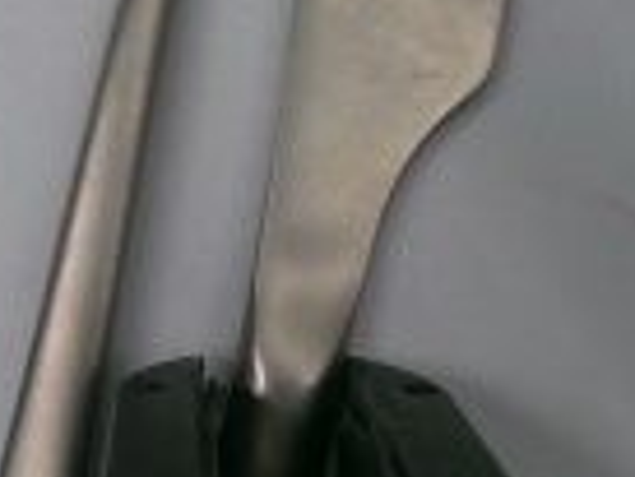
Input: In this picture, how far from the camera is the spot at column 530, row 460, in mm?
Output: I'd say 109mm.
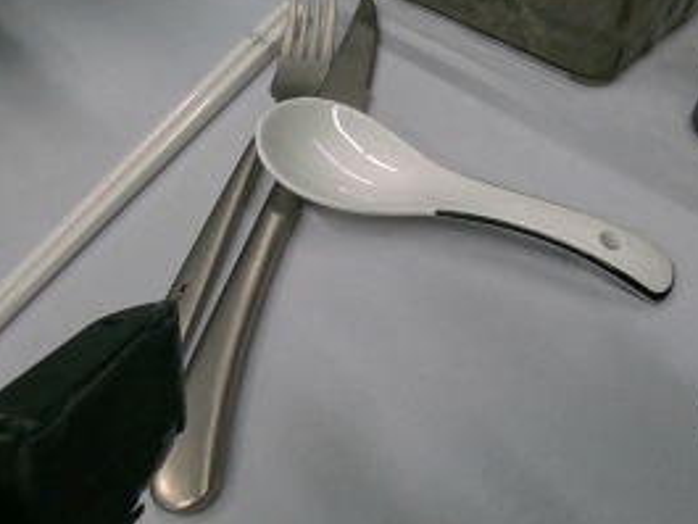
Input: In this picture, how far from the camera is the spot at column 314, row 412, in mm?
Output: I'd say 151mm.
